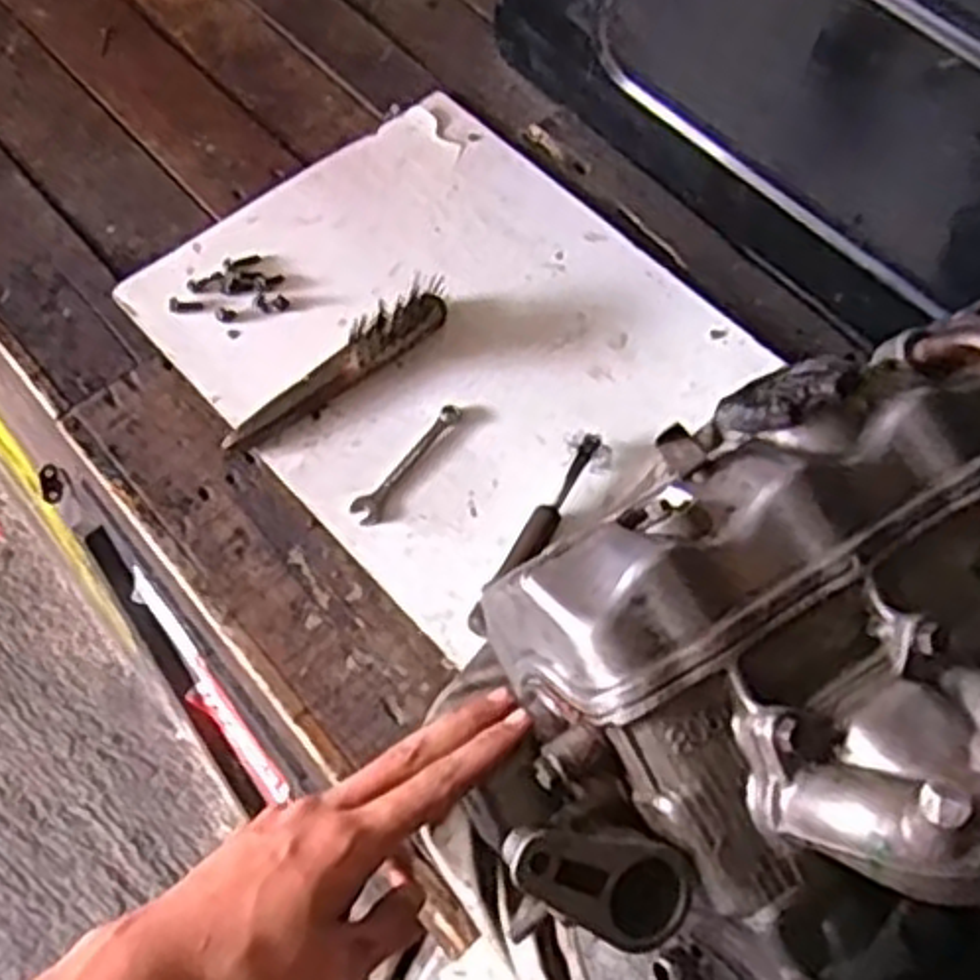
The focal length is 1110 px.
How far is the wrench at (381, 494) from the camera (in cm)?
82.3
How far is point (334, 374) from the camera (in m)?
0.827
